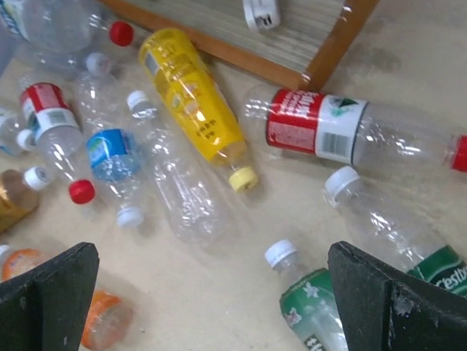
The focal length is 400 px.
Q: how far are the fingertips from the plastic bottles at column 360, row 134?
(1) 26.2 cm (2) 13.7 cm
1
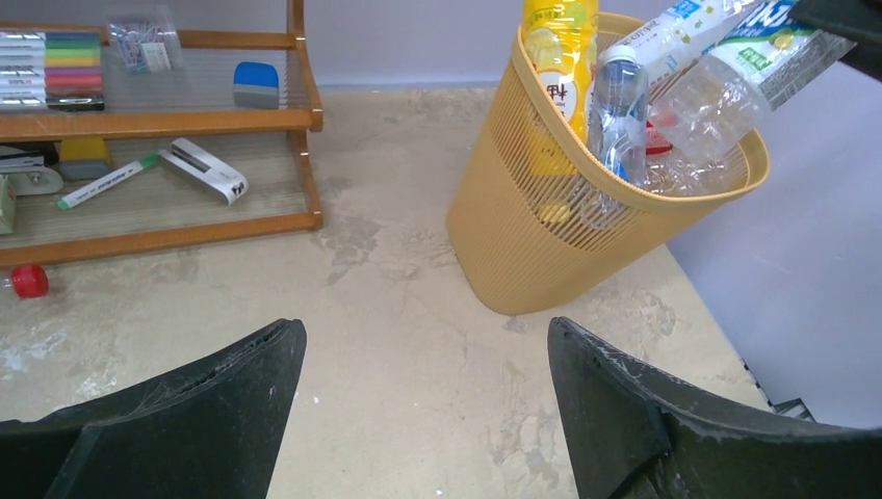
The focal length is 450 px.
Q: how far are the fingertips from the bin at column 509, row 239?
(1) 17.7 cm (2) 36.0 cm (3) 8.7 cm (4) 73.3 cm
2
